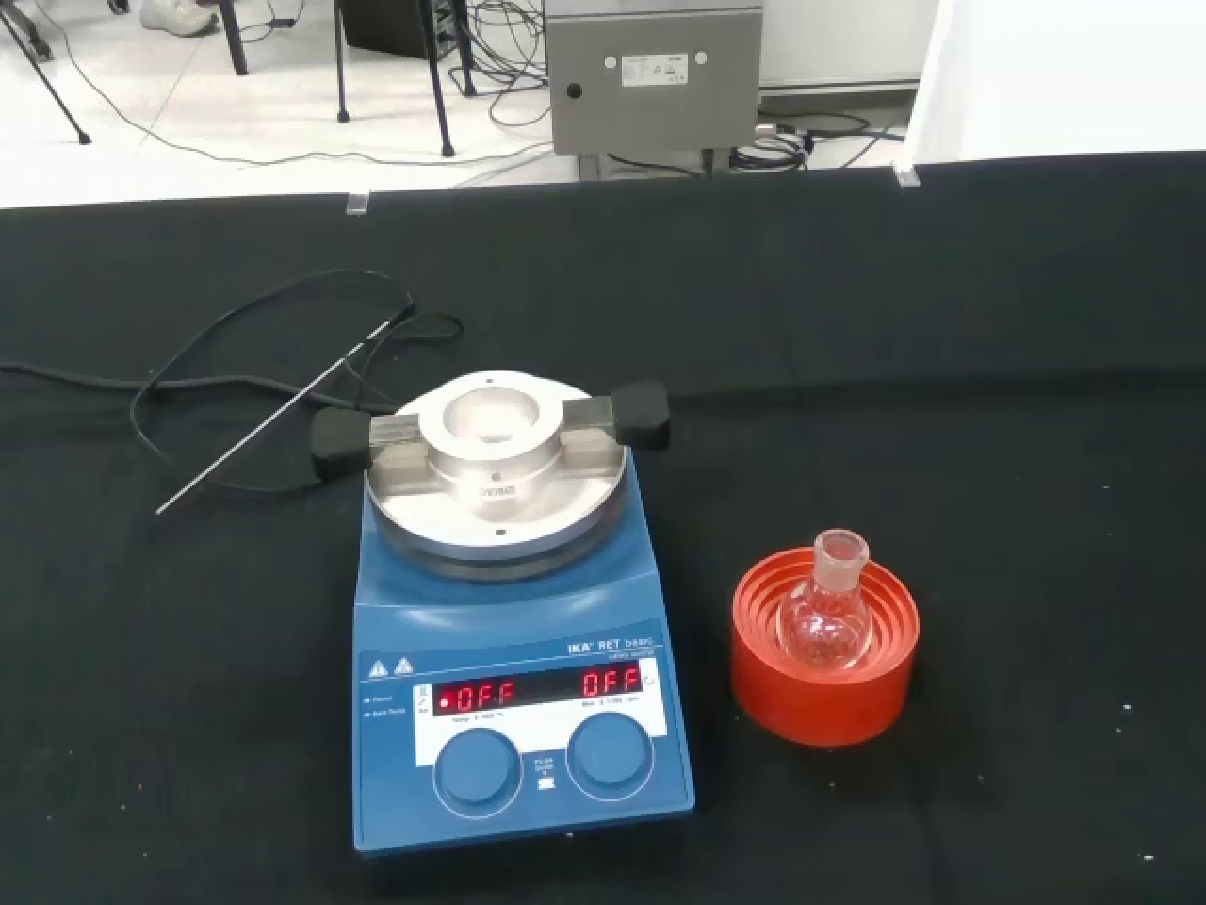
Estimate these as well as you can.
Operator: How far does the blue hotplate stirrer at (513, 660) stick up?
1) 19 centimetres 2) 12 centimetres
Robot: 2)
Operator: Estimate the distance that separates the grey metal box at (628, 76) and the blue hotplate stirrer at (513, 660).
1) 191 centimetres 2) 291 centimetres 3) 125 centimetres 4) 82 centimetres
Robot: 1)
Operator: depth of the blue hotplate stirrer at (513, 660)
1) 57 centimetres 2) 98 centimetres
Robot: 1)
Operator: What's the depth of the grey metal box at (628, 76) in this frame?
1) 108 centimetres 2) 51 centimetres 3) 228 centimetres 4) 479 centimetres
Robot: 3)
